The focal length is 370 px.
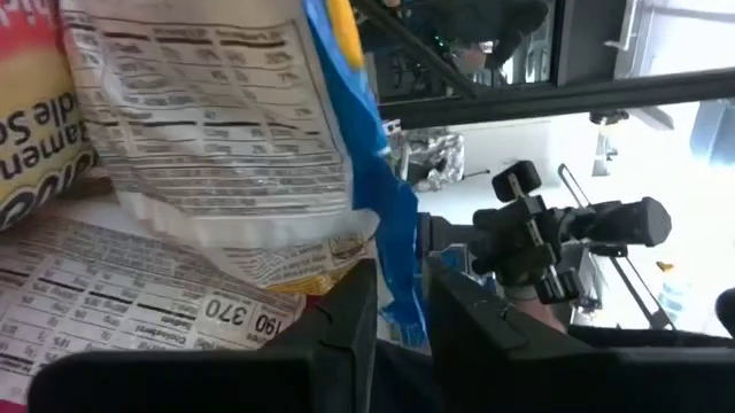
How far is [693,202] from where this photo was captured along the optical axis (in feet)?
8.624

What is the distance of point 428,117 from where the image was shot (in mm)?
588

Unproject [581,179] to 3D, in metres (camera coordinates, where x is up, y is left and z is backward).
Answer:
(0.327, -2.262, -3.945)

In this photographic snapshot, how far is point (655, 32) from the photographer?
334.4cm

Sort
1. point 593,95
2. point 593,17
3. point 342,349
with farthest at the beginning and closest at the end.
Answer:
point 593,17 > point 593,95 > point 342,349

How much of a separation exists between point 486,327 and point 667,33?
14.301ft

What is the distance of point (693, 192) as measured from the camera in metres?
2.649

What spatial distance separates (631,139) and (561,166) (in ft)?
2.168

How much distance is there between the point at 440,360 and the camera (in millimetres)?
87

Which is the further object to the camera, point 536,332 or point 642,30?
point 642,30

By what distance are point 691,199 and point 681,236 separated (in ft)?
0.981

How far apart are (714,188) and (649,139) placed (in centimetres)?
94.3

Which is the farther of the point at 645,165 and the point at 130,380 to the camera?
the point at 645,165

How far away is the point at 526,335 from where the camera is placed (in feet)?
0.204

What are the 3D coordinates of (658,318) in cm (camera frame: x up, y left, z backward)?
(-74.3, -198.1, -252.1)

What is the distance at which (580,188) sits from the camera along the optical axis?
3.805 m

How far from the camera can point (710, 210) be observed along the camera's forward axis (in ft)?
8.148
